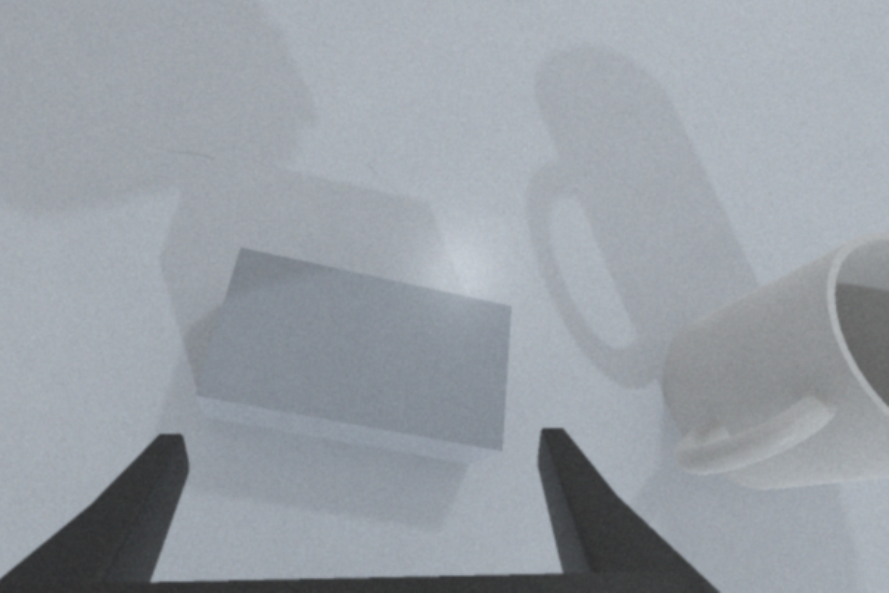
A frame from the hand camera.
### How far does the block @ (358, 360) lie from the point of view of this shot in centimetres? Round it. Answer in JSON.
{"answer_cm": 22}

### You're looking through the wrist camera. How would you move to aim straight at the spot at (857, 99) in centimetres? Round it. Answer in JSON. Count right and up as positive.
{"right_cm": 32, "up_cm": 2}

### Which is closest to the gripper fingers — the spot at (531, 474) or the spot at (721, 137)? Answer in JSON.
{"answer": "spot at (531, 474)"}

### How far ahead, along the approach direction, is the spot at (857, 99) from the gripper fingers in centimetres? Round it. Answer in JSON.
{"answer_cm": 29}

